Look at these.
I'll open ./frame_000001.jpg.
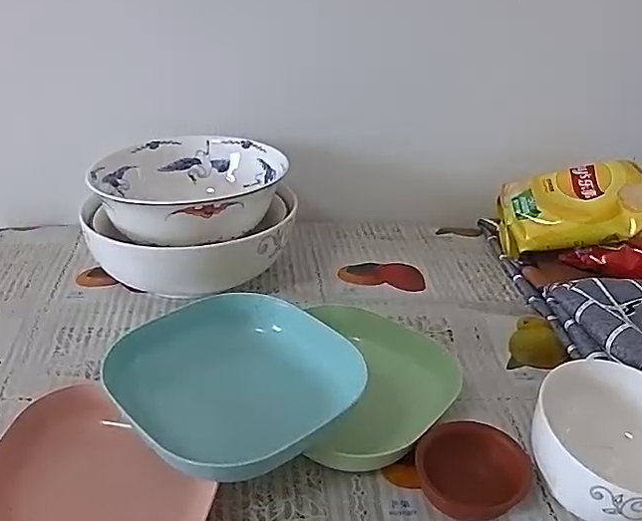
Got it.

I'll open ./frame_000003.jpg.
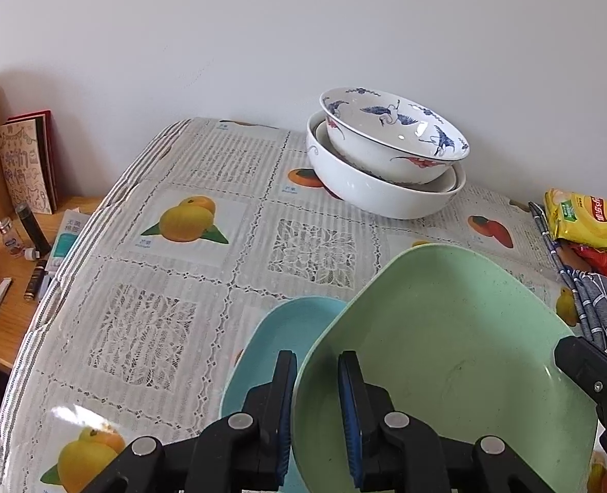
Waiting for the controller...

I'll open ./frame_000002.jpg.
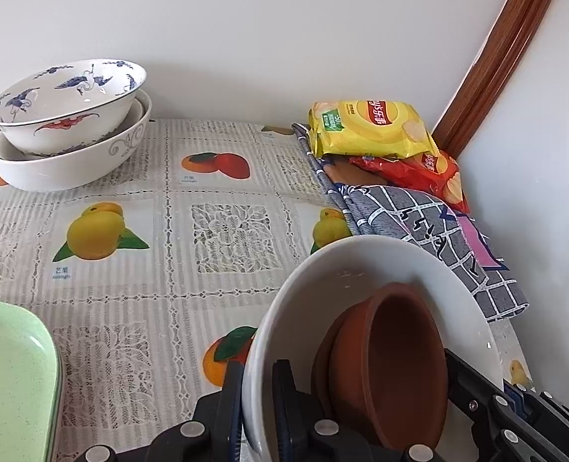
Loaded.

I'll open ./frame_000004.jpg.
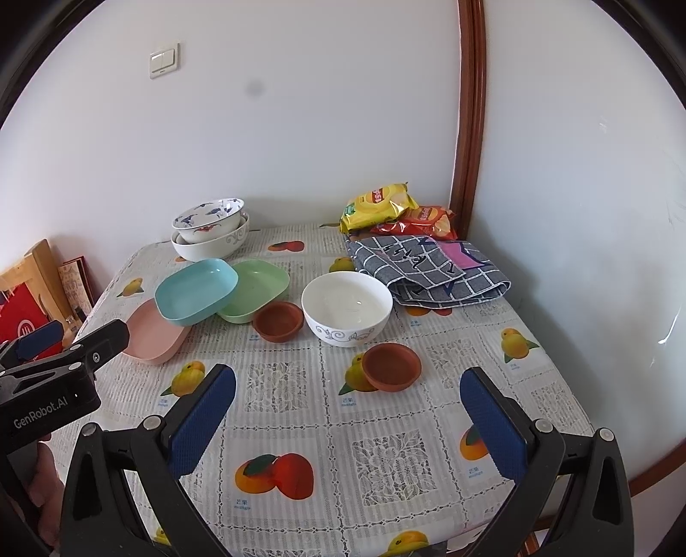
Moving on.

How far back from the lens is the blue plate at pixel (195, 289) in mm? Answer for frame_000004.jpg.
The camera is 408 mm from the blue plate at pixel (195, 289).
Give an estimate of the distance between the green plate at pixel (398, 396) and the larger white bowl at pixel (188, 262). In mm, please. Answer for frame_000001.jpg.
The distance is about 191 mm.
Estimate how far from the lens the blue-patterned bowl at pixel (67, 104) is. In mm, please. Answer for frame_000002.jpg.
Somewhere near 298 mm.
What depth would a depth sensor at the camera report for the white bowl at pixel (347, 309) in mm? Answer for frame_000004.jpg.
Estimated at 397 mm.
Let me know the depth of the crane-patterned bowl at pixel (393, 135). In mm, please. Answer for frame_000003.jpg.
It's 408 mm away.
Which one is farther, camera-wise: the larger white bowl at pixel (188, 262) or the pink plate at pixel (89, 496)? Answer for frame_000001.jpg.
the larger white bowl
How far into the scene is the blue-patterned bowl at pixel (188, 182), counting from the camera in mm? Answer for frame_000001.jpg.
Depth: 616 mm.
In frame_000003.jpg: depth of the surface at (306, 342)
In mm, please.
I'd estimate 230 mm.
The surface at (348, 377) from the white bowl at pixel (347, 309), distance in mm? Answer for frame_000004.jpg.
110 mm or so.
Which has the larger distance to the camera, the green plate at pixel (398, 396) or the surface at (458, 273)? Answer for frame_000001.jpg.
The surface at (458, 273) is the more distant one.
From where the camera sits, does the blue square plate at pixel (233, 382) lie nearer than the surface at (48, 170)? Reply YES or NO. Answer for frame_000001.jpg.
YES
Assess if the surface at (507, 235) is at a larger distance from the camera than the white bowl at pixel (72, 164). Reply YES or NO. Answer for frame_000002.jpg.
YES
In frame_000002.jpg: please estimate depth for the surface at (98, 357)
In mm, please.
177 mm or so.
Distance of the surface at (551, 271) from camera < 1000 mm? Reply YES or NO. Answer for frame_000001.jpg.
YES
